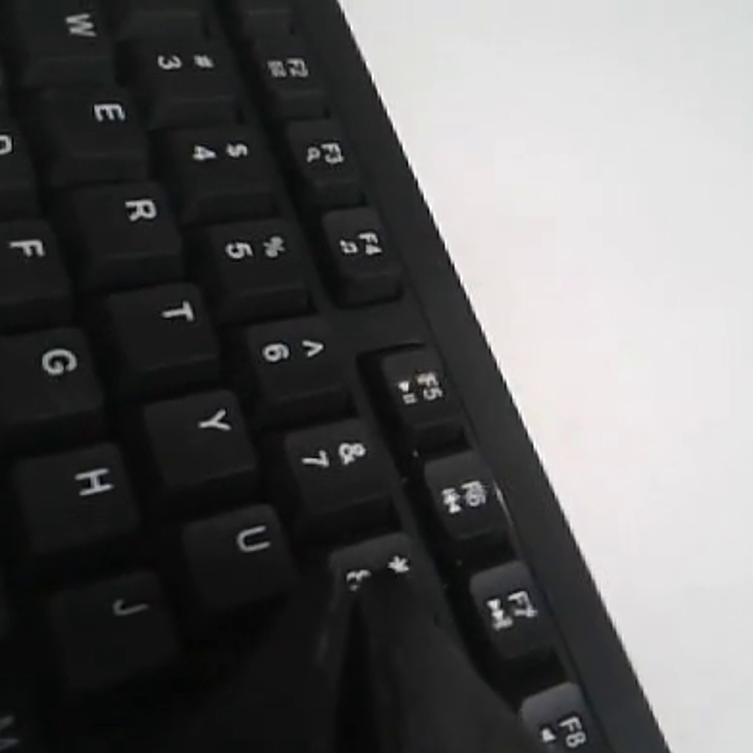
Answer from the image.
The left-right offset of the keyboard located at x=106, y=347 with respect to the end effector is 35 mm left.
The approach-axis offset between the TCP and the keyboard located at x=106, y=347 is 33 mm.
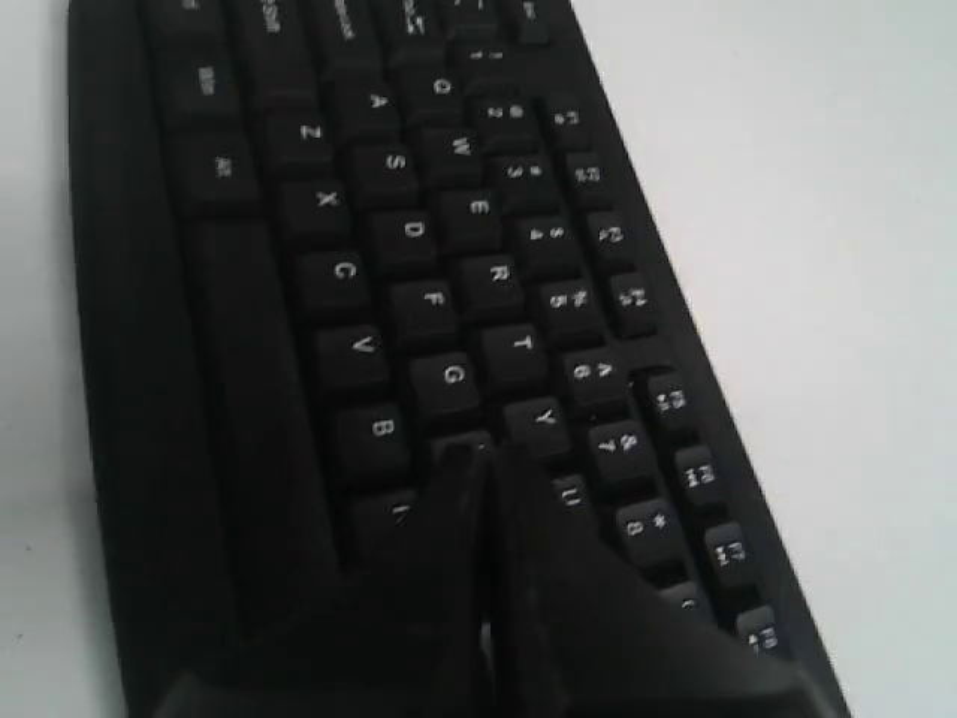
The left-right offset of the keyboard located at x=370, y=247 with respect to the end effector is 26 mm left.
The approach-axis offset between the TCP and the keyboard located at x=370, y=247 is 65 mm.
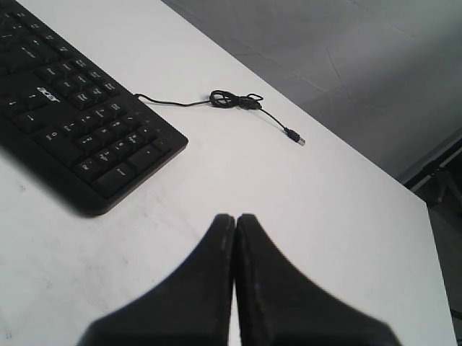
The left-right offset of the keyboard located at x=73, y=124 with respect to the end effector is 129 mm left.
The approach-axis offset between the TCP and the keyboard located at x=73, y=124 is 186 mm.
